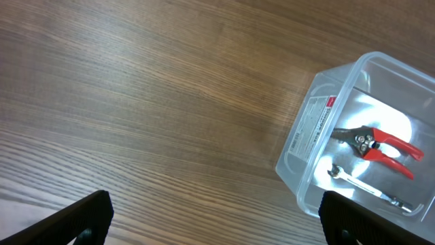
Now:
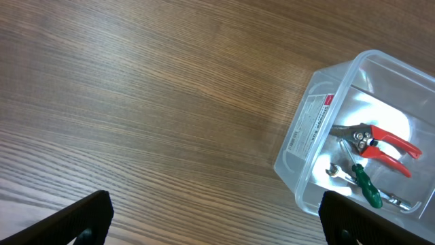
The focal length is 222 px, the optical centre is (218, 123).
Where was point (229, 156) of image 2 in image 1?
[231, 158]
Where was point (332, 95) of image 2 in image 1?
[334, 97]
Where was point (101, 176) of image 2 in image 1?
[103, 177]
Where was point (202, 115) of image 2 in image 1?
[204, 116]
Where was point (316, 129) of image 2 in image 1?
[318, 131]
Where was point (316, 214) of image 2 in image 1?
[317, 215]
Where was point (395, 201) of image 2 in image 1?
[397, 203]
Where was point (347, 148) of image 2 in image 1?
[349, 151]
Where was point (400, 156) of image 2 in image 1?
[403, 159]
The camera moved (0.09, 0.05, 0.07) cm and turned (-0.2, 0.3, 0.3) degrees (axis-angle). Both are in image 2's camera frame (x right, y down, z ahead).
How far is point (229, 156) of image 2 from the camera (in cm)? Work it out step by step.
Match in image 1: (231, 158)
Lens distortion: small
With the camera's turn undone = (231, 158) rotated by (0.2, -0.3, -0.3) degrees = (230, 157)
Parallax in x = 230 - 229 = 1 px, too small to triangulate
Depth: about 32.0 cm
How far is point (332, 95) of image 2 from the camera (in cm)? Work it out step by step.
Match in image 1: (334, 97)
Lens distortion: small
With the camera's turn undone = (334, 97) rotated by (0.2, -0.3, -0.3) degrees = (332, 96)
Parallax in y = 96 - 95 = 1 px, too small to triangulate
Depth: about 24.3 cm
